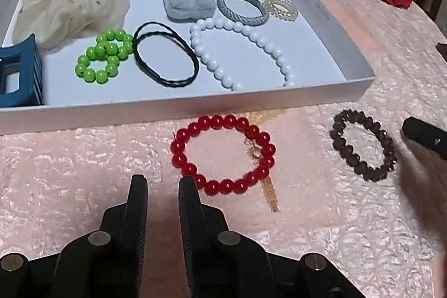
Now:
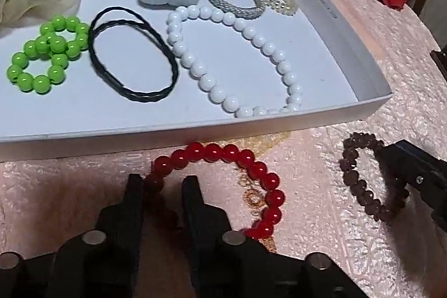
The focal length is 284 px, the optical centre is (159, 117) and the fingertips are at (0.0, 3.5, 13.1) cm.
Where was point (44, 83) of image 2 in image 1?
[103, 76]
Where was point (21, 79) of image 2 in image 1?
[86, 73]
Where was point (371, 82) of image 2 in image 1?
[359, 69]
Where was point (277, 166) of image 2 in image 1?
[274, 132]
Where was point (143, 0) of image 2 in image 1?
[171, 16]
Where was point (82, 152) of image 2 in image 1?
[131, 120]
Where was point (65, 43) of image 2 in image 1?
[117, 48]
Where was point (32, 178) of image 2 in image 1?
[96, 137]
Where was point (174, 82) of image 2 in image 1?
[196, 74]
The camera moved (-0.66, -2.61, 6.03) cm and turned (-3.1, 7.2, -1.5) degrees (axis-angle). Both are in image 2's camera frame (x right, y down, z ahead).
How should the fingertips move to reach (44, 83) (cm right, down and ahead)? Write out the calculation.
Same point in image 1: (103, 76)
Lens distortion: small
Corrected for the turn = (103, 76) rotated by (3.1, -7.2, 1.5) degrees = (65, 56)
Parallax in y = 56 - 83 = -27 px
Pixels from centre = 56 - 117 = -61 px
Depth = (focal length · move down - pixels from centre · move ahead) / parallax = (284 · (-2.61) - (-61) · 6.03) / (-27) = (-741.24 - (-367.83)) / (-27) = -373.41 / (-27) = 13.8 cm
Right of the camera ≈ -6.0 cm
Down from the camera ≈ -1.8 cm
Offset = (right, down, depth) - fingertips = (-6.0, -1.8, 13.8) - (0.0, 3.5, 13.1) = (-6.0, -5.3, 0.7) cm
Between the fingers? no
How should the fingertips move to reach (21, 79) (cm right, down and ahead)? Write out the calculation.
Same point in image 1: (86, 73)
Lens distortion: too large to triangulate
Depth by eye ≈ 13.7 cm
Right of the camera ≈ -7.3 cm
Down from the camera ≈ -2.0 cm
Offset = (right, down, depth) - fingertips = (-7.3, -2.0, 13.7) - (0.0, 3.5, 13.1) = (-7.3, -5.5, 0.6) cm
Between the fingers? no
